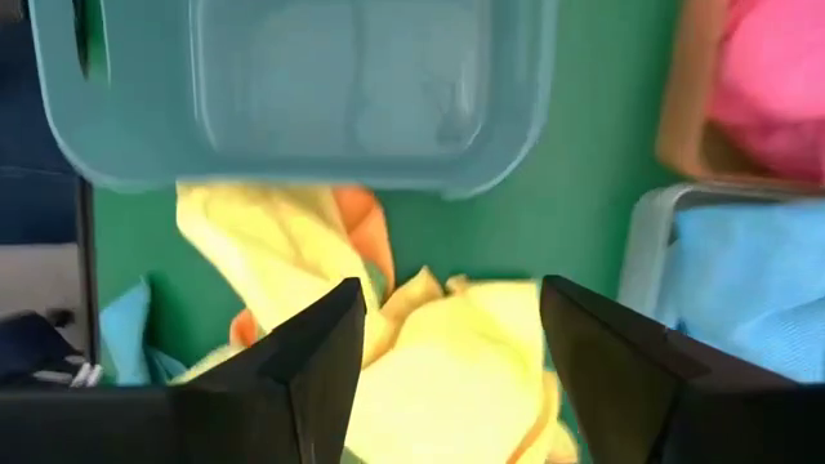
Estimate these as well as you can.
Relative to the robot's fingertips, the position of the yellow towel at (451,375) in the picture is lower.
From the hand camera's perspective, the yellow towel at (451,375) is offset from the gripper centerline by 5.4 inches down.
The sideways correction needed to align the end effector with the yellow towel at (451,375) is 0.7 inches to the right.
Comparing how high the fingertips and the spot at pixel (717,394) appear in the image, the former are higher.
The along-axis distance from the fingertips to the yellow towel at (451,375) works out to 5.4 inches.
